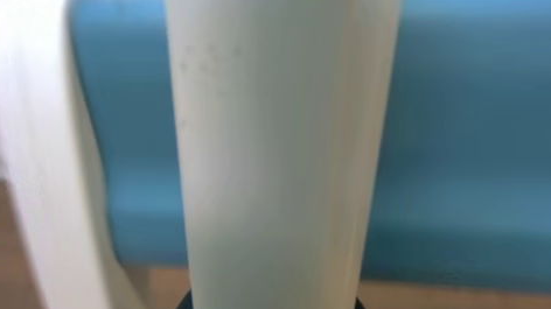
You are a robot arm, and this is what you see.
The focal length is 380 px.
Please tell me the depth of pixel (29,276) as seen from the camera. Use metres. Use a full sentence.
Pixel (29,276) has a depth from the camera of 0.355 m.
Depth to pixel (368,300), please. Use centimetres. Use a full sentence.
From where the picture was taken, pixel (368,300) is about 31.9 cm away.
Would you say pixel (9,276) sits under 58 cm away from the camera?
yes
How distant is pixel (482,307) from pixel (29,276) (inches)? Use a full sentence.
Measured point to point, pixel (29,276) and pixel (482,307) are 16.0 in apart.
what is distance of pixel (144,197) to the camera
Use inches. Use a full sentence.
From the lens, pixel (144,197) is about 3.6 in away.
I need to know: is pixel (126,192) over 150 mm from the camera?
no
